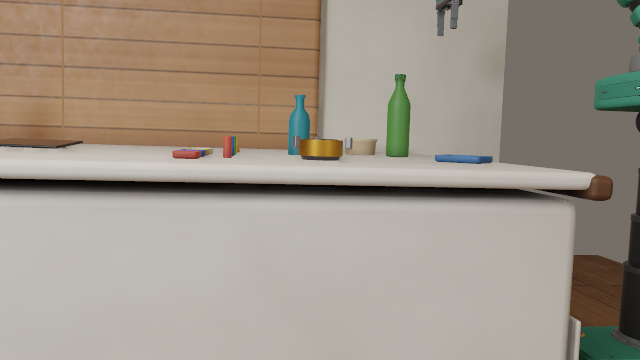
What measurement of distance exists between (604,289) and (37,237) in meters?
3.046

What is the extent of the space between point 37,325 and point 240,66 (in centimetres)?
141.9

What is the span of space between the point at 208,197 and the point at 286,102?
1264 mm

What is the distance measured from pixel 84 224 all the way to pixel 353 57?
1.570m

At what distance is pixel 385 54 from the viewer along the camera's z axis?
2.259 metres

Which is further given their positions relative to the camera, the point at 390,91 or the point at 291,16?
the point at 390,91

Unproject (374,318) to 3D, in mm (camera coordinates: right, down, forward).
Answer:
(106, 269, 994)

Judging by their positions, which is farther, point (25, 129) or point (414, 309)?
point (25, 129)

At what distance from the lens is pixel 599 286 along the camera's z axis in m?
3.047

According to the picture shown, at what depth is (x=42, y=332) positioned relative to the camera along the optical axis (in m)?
0.923

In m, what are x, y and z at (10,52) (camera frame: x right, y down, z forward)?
(-1.219, -0.502, 2.017)

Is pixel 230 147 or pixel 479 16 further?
pixel 479 16

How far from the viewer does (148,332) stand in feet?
3.102

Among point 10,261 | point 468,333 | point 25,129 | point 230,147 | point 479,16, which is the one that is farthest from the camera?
point 479,16

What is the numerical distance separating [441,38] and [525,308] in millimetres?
1542

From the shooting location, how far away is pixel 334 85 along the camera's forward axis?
2244 mm

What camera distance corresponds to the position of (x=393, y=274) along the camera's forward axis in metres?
0.991

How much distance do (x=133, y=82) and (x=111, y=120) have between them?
17.9 centimetres

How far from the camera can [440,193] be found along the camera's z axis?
41.82 inches

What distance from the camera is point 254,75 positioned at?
2.133 m

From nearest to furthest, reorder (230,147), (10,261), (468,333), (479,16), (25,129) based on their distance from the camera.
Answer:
(10,261) < (468,333) < (230,147) < (25,129) < (479,16)

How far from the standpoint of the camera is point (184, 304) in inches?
37.35

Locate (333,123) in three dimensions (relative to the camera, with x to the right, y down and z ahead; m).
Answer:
(0.060, -0.249, 2.258)
